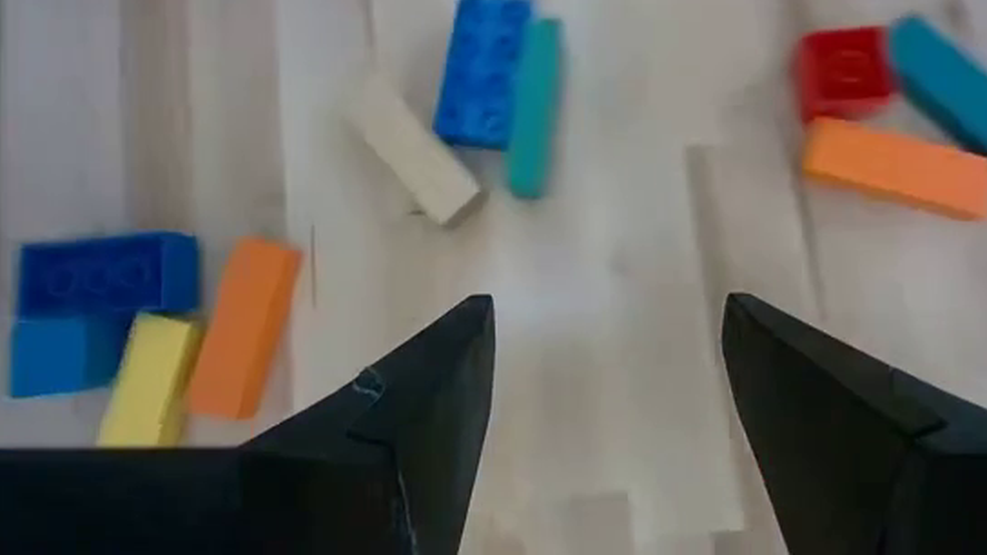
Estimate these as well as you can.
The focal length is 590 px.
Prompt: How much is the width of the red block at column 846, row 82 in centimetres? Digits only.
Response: 3.5

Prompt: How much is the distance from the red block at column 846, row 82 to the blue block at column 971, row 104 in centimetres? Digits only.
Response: 5.4

